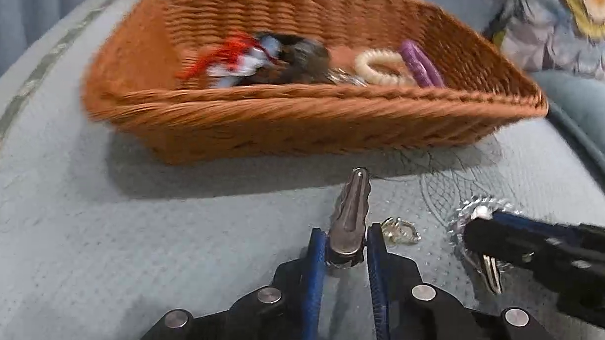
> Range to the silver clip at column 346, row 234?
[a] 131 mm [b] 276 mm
[a]
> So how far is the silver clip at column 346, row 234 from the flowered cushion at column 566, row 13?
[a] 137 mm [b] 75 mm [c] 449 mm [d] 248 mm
[c]
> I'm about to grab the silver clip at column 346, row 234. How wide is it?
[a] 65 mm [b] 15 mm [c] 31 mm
[b]
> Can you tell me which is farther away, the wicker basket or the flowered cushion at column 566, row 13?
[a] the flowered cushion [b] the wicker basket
[a]
